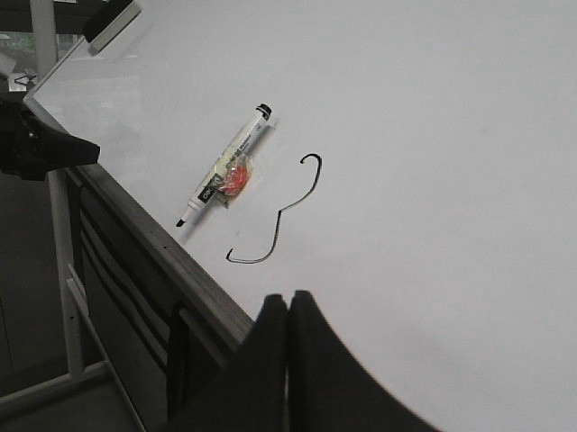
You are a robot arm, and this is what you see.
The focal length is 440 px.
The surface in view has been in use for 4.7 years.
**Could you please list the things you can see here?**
Marker, red item in clear wrapper, bent wire hook, white table, dark grippers, dark-and-white block

**i need the depth for the spot at pixel column 69, row 404
Measure in cm. Number only.**
105.0

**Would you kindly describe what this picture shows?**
A tilted view of a white tabletop holding a marker, a red item in a clear wrapper and a bent wire hook, with a dark gripper at the bottom and another dark gripper-like shape at the left edge.

**I want to know how far the spot at pixel column 456, row 40 is from the camera. Measure in cm. Number only.**
35.9

**Are the camera and the point at column 114, row 22 more than 130 centimeters apart?**
No.

**If I drew a straight line from the point at column 114, row 22 to the spot at pixel column 143, row 213, how long would it be (cm)? Number only.**
43.1

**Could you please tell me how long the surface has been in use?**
4.7 years

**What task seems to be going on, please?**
Unclear; possibly handling small tabletop items

